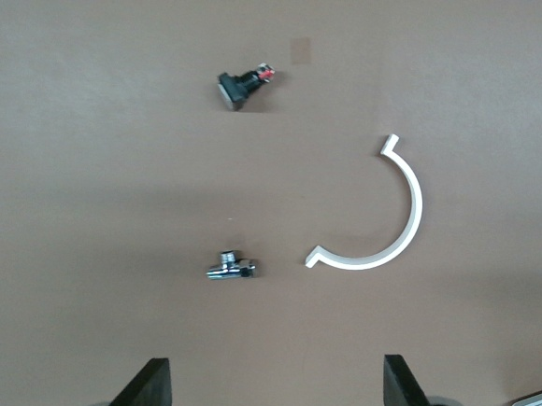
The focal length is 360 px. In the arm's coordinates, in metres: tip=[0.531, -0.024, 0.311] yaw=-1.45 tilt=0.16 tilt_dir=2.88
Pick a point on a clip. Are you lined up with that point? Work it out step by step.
Clip: at (416, 207)
Spot straight below the gripper: (308, 219)
Error right in the image ≈ 0.134 m
Error up in the image ≈ 0.017 m
Image right, in the arm's axes = (cos(yaw), sin(yaw)) = (cos(-1.45), sin(-1.45)) = (0.121, -0.993)
Image up, in the arm's axes = (-sin(yaw), cos(yaw)) = (0.993, 0.121)
Move = error right * image right + error up * image up = 0.134 * (0.121, -0.993) + 0.017 * (0.993, 0.121) = (0.033, -0.131) m
Goal = tip + move = (0.531, -0.024) + (0.033, -0.131) = (0.564, -0.155) m
Length of the move = sqrt(0.033^2 + (-0.131)^2) = 0.135 m
Lined up (within 0.02 m)? 0.135 >= 0.02, so no
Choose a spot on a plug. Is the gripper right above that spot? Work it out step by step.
Plug: at (241, 86)
Spot straight below the gripper: (308, 219)
Error right in the image ≈ -0.070 m
Error up in the image ≈ 0.161 m
Image right, in the arm's axes = (cos(yaw), sin(yaw)) = (cos(-1.45), sin(-1.45)) = (0.121, -0.993)
Image up, in the arm's axes = (-sin(yaw), cos(yaw)) = (0.993, 0.121)
Move = error right * image right + error up * image up = -0.070 * (0.121, -0.993) + 0.161 * (0.993, 0.121) = (0.151, 0.089) m
Goal = tip + move = (0.531, -0.024) + (0.151, 0.089) = (0.682, 0.065) m
Length of the move = sqrt(0.151^2 + 0.089^2) = 0.175 m
Lined up (within 0.02 m)? 0.175 >= 0.02, so no
